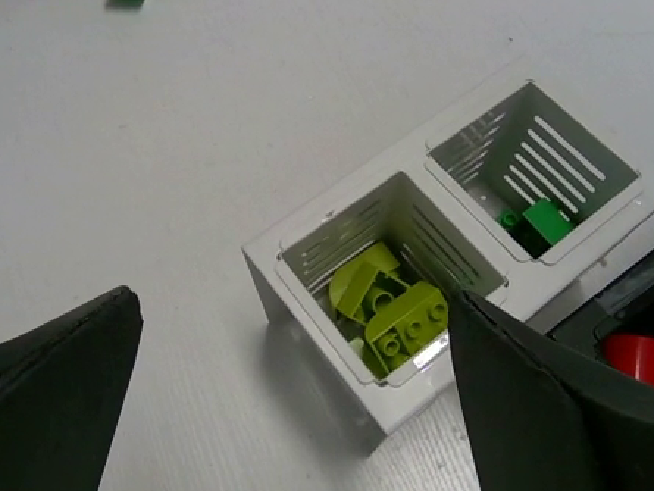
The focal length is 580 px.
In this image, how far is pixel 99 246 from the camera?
415 millimetres

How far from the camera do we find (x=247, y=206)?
0.43m

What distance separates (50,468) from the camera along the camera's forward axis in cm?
10.1

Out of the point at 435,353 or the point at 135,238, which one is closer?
the point at 435,353

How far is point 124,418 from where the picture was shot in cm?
36.5

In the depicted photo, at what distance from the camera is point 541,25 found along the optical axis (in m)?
0.49

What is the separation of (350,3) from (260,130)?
0.15m

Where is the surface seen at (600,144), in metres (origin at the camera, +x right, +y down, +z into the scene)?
(0.138, -0.051, 0.291)

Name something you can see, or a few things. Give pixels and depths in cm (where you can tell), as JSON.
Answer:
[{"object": "white bin", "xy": [318, 355]}, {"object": "green lego", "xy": [545, 222], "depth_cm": 33.5}]

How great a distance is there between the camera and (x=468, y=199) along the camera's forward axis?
27.7 cm

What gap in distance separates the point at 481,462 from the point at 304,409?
25.4 cm

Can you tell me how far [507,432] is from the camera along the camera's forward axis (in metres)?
0.11

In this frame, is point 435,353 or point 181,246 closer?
point 435,353

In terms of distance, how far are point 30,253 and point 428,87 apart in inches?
13.07

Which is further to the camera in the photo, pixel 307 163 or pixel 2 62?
pixel 2 62

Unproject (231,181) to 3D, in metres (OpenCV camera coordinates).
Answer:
(-0.073, -0.049, 0.435)

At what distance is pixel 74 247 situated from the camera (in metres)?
0.41

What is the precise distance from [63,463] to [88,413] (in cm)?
1.3
